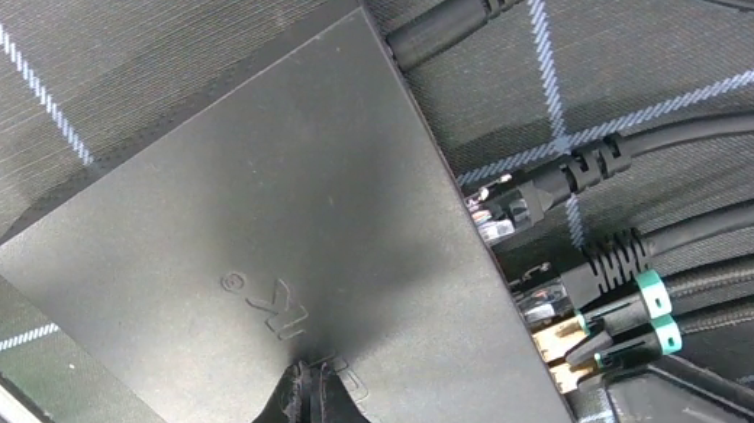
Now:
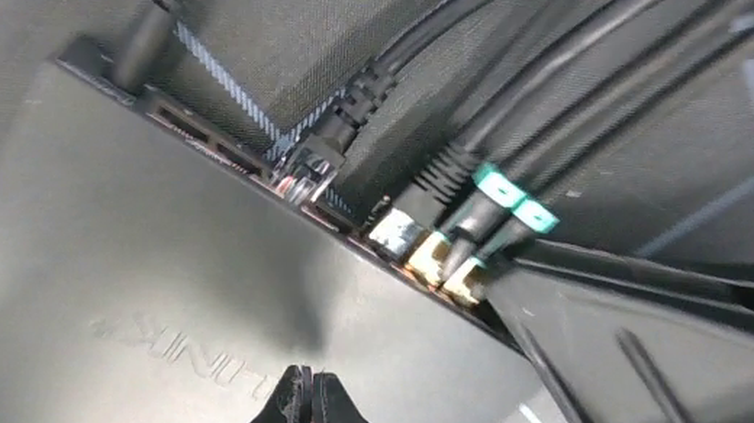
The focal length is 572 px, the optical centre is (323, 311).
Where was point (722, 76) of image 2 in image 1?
out of view
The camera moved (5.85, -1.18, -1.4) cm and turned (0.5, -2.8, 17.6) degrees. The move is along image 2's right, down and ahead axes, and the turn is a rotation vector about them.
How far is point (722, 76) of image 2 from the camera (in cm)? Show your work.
Same point in image 1: out of view, so can't triangulate
Depth ≈ 15.0 cm
